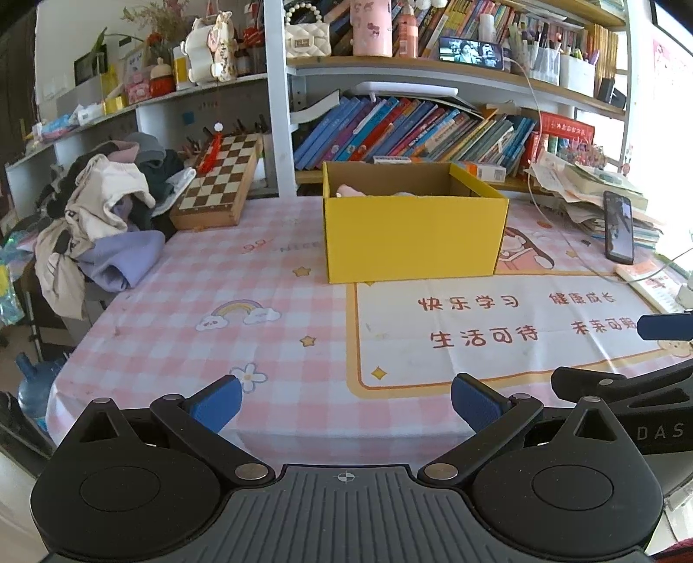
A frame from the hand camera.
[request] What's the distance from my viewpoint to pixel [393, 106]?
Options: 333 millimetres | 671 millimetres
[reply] 671 millimetres
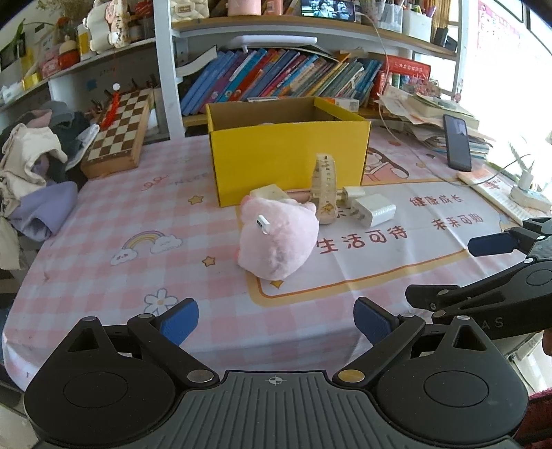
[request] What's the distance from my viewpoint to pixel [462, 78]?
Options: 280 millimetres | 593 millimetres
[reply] 593 millimetres
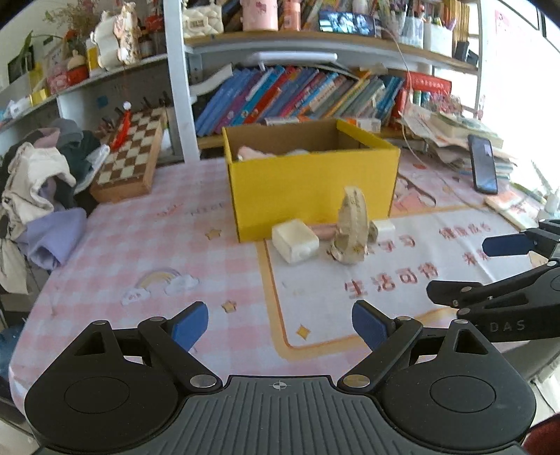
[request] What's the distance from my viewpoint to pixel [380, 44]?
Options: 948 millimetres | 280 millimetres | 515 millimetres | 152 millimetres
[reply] 515 millimetres
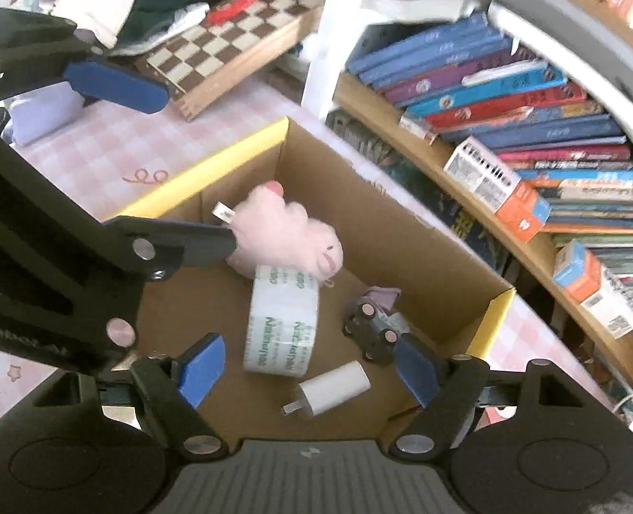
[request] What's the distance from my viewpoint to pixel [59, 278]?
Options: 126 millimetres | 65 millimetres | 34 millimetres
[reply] 65 millimetres
